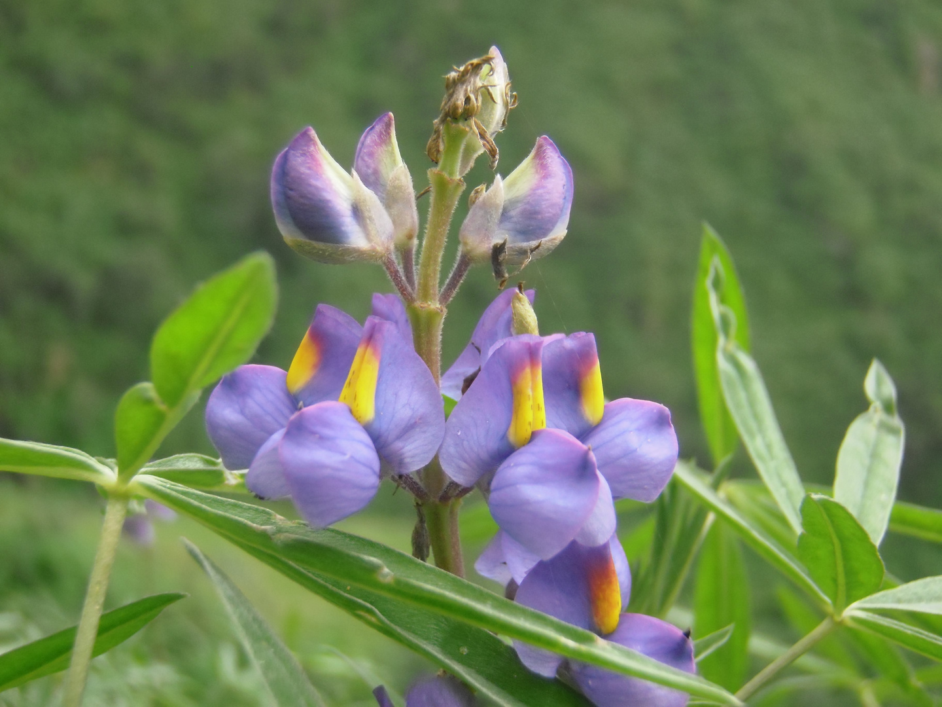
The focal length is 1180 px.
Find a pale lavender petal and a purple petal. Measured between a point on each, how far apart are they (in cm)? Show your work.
Pale lavender petal: at (403, 402), depth ≈ 13.4 cm
Purple petal: at (486, 412), depth ≈ 13.5 cm
Gap across the image ≈ 1.0 cm
Depth gap = 13.5 - 13.4 = 0.1 cm
Straight-line distance = √(gap across the image² + depth gap²) = √(1.0² + 0.1²) = 1.0 cm
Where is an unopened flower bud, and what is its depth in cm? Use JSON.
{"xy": [521, 211], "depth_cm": 15.0}
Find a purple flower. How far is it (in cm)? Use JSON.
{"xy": [560, 453], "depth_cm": 13.0}
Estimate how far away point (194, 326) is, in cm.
11.7
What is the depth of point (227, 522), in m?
0.13
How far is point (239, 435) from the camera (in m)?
0.14
